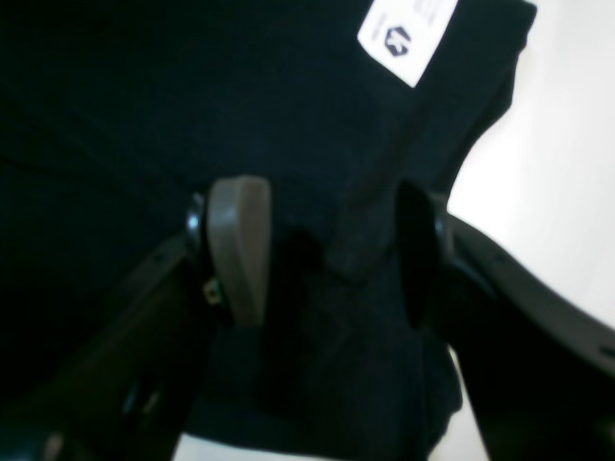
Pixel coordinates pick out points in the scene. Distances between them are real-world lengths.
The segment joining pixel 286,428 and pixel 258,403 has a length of 1.6 cm.
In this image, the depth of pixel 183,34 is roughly 14.2 cm.
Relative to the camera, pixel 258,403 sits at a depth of 14.2 cm.
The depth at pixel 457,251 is 7.9 cm.
